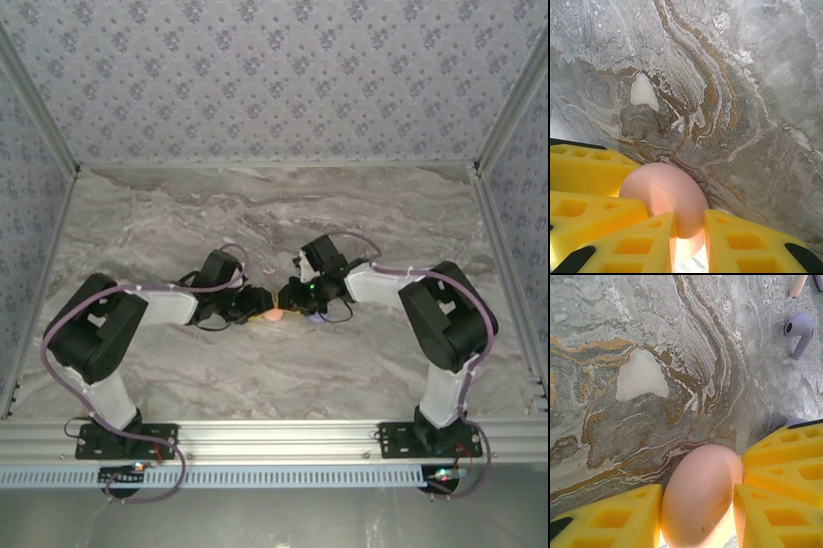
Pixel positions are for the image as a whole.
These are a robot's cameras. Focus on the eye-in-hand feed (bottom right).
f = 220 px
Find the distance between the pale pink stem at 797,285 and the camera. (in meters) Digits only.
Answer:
0.128
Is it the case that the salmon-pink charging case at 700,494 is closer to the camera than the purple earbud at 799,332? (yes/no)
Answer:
yes
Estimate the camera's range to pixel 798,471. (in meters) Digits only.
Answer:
0.090
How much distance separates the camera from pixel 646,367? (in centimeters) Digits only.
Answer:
7.9
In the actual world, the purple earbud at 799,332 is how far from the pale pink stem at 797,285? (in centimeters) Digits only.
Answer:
2.7
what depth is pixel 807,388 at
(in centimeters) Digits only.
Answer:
19.0
